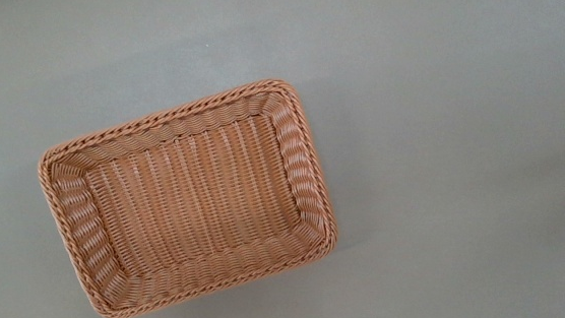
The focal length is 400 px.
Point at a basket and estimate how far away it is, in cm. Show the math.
Location: (180, 203)
Endpoints: (63, 240), (317, 161)
Apparent span = √((317 - 63)² + (240 - 161)²) = 266 px
True span ≈ 33.6 cm
Depth = focal length · true span / apparent span = 400 · 33.6 / 266 = 50.5 cm
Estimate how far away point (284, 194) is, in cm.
56.6
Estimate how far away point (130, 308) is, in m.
0.522
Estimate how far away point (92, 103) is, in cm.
53.9
